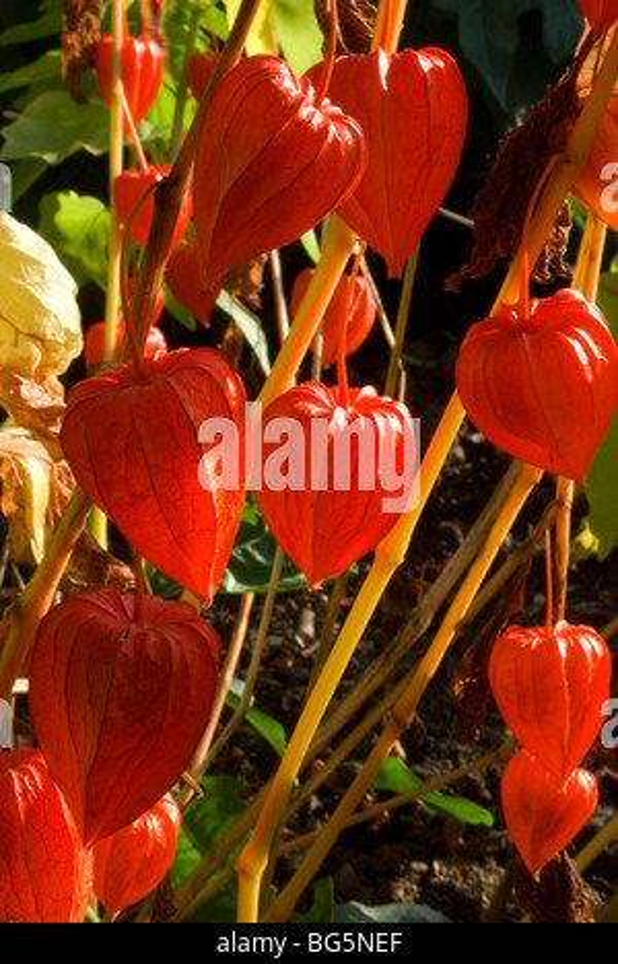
| the red papery husk located at (120, 701) span across | 4.1 cm |
| which nearer the plant stem located at (328, 682) or the red papery husk located at (120, 701) | the red papery husk |
| the wilted leaf located at (526, 176) depth (from camera) | 48.1 cm |
